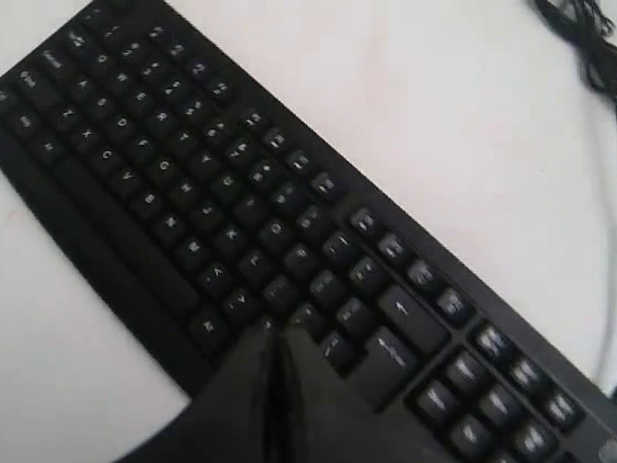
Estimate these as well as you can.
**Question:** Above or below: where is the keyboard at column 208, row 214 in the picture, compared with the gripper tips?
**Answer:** above

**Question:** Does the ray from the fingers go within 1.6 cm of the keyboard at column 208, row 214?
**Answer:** nope

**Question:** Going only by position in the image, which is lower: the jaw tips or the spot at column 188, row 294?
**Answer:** the jaw tips

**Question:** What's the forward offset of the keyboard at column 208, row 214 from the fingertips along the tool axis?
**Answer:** 7.0 in

